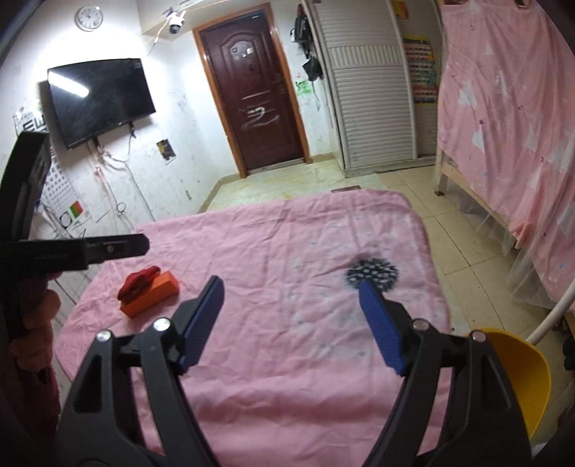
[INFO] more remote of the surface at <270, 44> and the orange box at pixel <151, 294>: The surface at <270, 44>.
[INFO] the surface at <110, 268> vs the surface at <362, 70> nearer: The surface at <110, 268>.
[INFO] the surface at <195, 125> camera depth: 87 inches.
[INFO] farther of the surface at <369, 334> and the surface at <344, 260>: The surface at <344, 260>.
